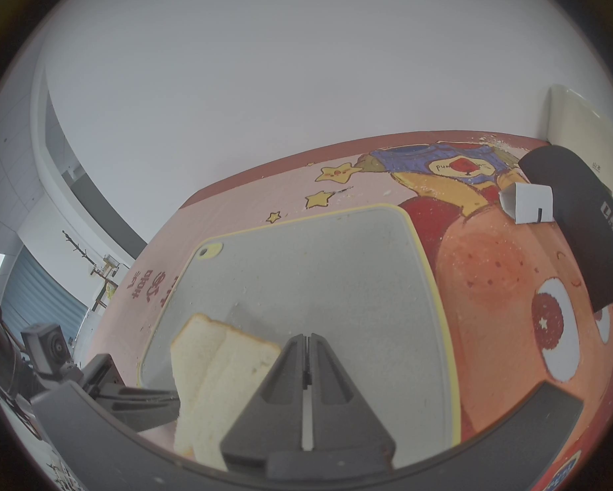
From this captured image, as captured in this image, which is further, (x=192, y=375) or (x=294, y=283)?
(x=294, y=283)

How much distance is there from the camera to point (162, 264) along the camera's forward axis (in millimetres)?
248

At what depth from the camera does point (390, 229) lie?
0.131 m

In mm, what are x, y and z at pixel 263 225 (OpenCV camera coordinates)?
(-53, -25, 206)

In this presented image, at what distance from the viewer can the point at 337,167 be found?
0.833 feet

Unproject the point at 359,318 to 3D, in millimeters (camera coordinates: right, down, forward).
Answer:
(31, 43, 94)

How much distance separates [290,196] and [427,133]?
0.303m

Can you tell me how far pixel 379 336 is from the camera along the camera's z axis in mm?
83

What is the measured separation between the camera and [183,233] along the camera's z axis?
0.297 m

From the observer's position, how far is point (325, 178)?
238 mm

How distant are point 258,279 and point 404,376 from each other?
12.5 cm

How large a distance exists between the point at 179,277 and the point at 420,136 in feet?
1.513

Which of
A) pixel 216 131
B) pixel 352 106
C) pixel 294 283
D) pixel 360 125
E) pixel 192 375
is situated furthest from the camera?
pixel 216 131

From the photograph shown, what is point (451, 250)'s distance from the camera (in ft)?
0.335

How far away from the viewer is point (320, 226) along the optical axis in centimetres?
16.4

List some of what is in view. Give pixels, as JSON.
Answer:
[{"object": "white holder", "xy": [528, 201]}]

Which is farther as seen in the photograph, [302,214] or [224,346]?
[302,214]

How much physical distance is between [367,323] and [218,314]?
0.389ft
